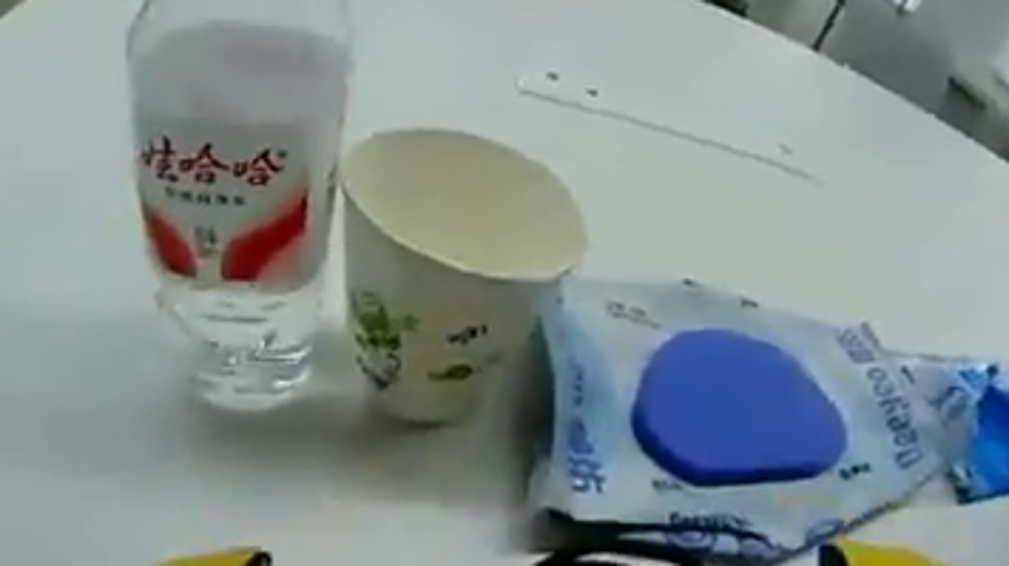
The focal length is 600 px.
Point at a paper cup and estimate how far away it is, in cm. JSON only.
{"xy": [459, 226], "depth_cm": 18.3}
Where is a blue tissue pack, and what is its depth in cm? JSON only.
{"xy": [737, 430], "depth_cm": 23.4}
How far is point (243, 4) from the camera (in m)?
0.10
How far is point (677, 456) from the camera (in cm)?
21.7
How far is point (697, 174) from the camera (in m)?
0.42
